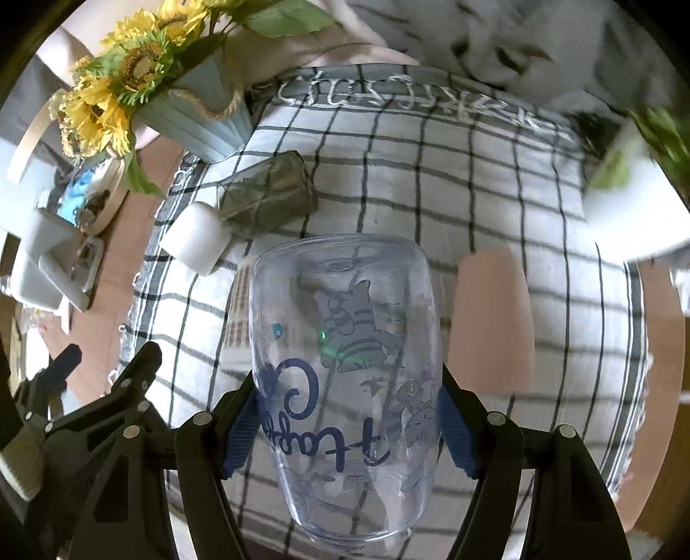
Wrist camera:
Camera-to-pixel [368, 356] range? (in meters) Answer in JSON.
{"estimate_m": 0.079}
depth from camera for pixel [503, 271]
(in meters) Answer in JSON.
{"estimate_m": 0.174}
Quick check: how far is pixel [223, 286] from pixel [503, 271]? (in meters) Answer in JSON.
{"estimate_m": 0.269}
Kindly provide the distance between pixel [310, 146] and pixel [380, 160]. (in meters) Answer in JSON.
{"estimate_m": 0.093}
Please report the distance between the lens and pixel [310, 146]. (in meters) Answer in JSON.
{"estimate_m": 0.296}
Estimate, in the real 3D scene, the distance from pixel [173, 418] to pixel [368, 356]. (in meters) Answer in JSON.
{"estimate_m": 0.301}
